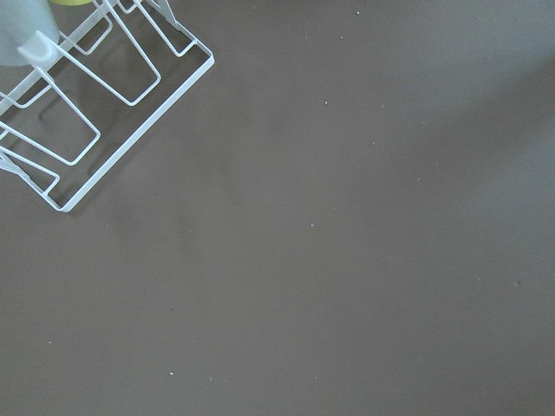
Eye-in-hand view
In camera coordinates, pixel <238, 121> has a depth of 43cm.
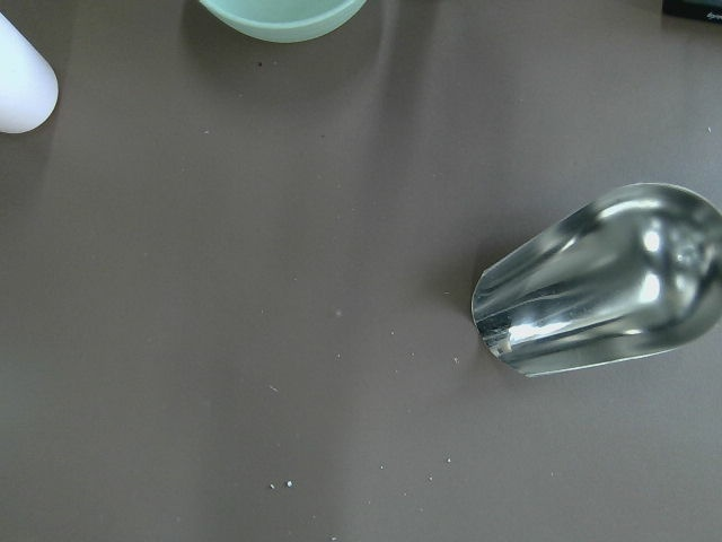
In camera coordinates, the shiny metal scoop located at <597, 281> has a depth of 31cm.
